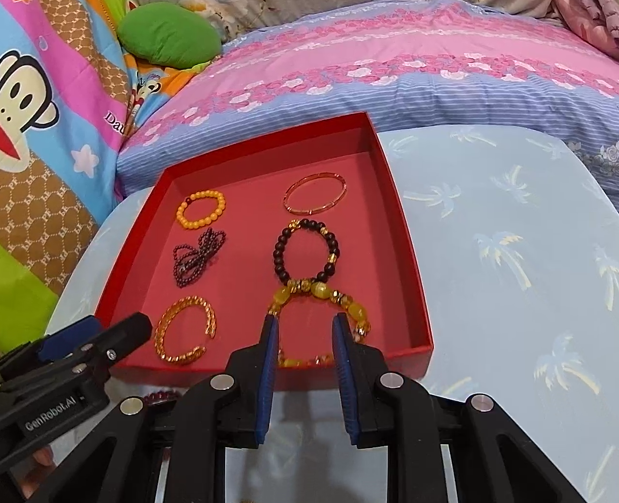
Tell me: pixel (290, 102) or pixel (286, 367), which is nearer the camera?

Pixel (286, 367)

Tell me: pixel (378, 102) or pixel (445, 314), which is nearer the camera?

Pixel (445, 314)

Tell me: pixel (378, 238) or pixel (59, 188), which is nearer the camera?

Pixel (378, 238)

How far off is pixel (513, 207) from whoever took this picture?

20.7 centimetres

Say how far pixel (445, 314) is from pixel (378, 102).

27.4 centimetres

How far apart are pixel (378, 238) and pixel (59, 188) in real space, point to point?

45.2 centimetres

